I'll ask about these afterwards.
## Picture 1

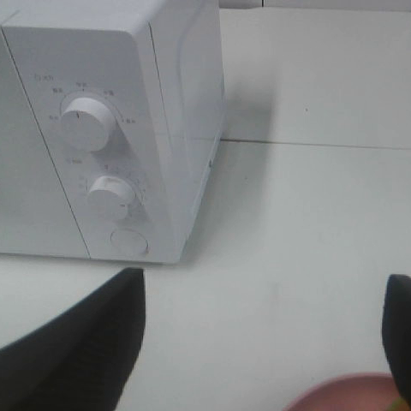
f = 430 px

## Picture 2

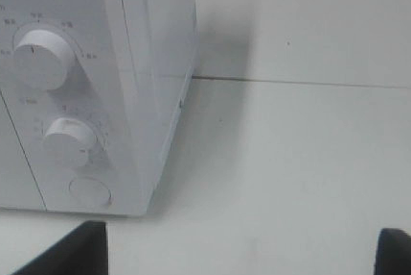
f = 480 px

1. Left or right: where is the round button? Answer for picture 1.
Left.
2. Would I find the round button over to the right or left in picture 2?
Left.
